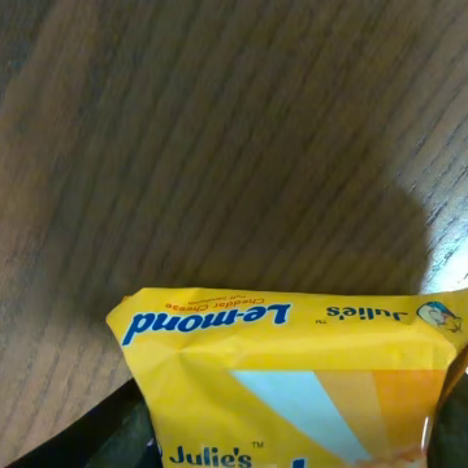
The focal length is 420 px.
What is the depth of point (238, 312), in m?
0.08
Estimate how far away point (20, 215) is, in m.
0.09
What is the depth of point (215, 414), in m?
0.07
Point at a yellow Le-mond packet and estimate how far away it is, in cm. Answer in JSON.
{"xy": [295, 381], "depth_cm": 7.1}
